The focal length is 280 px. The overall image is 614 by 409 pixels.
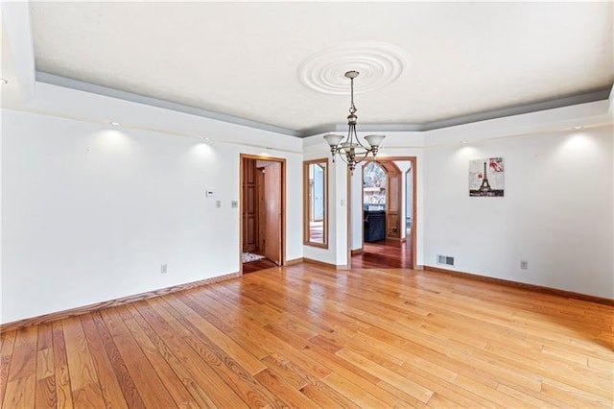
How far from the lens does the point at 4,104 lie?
280cm

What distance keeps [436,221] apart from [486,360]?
3.05 m

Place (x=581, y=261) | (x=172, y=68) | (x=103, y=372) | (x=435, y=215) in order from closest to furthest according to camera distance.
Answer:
(x=103, y=372) < (x=172, y=68) < (x=581, y=261) < (x=435, y=215)

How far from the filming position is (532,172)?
4172 mm

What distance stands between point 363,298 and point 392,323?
78 cm

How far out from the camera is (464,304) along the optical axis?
3.65m

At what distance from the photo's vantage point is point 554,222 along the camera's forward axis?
13.3 ft

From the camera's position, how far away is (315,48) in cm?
253

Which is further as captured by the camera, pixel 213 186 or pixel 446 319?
pixel 213 186

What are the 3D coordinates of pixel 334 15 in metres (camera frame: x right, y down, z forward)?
(0.20, -1.39, 2.09)

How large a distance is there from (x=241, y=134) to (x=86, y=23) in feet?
8.65

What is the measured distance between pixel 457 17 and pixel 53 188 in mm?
4321

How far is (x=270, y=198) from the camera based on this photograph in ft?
20.3

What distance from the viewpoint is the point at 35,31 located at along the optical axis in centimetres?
231

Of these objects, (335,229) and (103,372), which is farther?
(335,229)

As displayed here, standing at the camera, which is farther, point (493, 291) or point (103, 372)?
point (493, 291)

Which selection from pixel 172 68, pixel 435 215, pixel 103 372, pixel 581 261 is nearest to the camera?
pixel 103 372

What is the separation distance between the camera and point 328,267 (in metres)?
5.51

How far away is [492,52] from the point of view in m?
2.62

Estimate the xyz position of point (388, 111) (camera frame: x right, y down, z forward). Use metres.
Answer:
(1.28, -1.47, 4.48)

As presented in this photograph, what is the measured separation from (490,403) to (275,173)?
479 centimetres

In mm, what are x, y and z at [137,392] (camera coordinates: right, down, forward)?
(-1231, 1363, 2055)

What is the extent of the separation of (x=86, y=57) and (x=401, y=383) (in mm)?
4024
